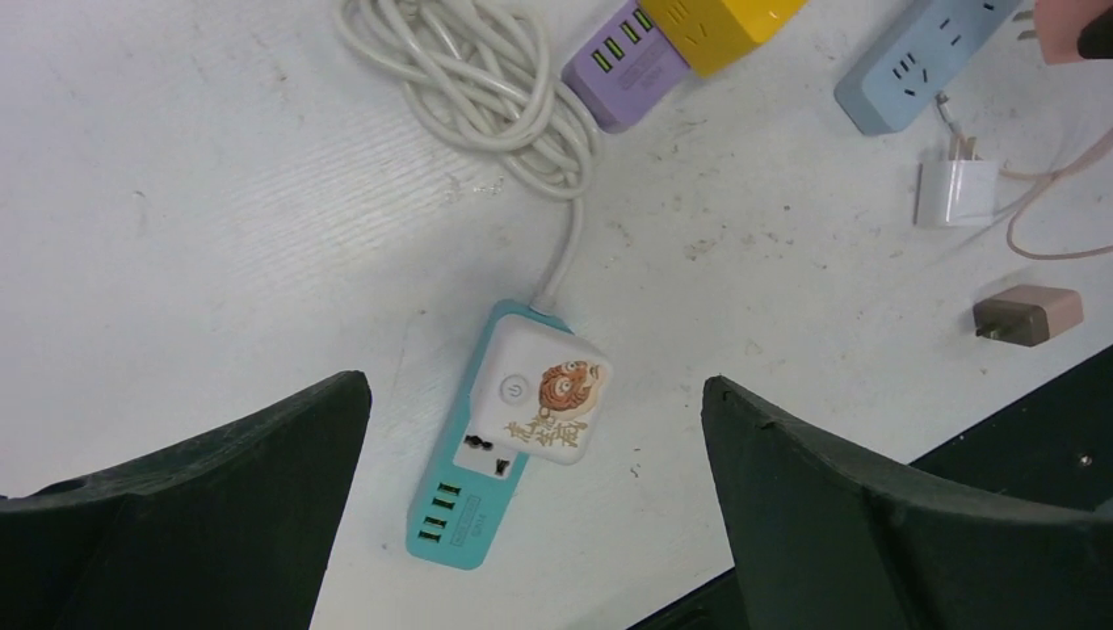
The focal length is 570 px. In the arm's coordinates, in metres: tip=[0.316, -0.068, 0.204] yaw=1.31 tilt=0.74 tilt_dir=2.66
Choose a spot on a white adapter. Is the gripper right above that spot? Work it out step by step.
White adapter: pixel (956, 204)
Going straight down, the gripper lands at: (481, 295)
Offset right in the picture ≈ 0.301 m
Offset up in the picture ≈ 0.059 m
Picture right, in the arm's axes = (cos(yaw), sin(yaw)) = (cos(1.31), sin(1.31)) = (0.258, 0.966)
Picture up, in the arm's axes = (-sin(yaw), cos(yaw)) = (-0.966, 0.258)
Move = offset right × picture right + offset up × picture up = 0.301 × (0.258, 0.966) + 0.059 × (-0.966, 0.258) = (0.021, 0.306) m
Goal = tip + move = (0.316, -0.068) + (0.021, 0.306) = (0.337, 0.238) m
Length of the move = √(0.021² + 0.306²) = 0.307 m
Lined up (within 0.02 m)? 0.307 ≥ 0.02, so no
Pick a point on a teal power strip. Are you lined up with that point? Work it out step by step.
Teal power strip: pixel (473, 473)
Going straight down, the gripper lands at: (481, 295)
Offset right in the picture ≈ -0.009 m
Offset up in the picture ≈ -0.100 m
Picture right, in the arm's axes = (cos(yaw), sin(yaw)) = (cos(1.31), sin(1.31)) = (0.258, 0.966)
Picture up, in the arm's axes = (-sin(yaw), cos(yaw)) = (-0.966, 0.258)
Move = offset right × picture right + offset up × picture up = -0.009 × (0.258, 0.966) + (-0.100) × (-0.966, 0.258) = (0.094, -0.034) m
Goal = tip + move = (0.316, -0.068) + (0.094, -0.034) = (0.410, -0.102) m
Length of the move = √(0.094² + (-0.034)²) = 0.100 m
Lined up (within 0.02 m)? 0.100 ≥ 0.02, so no
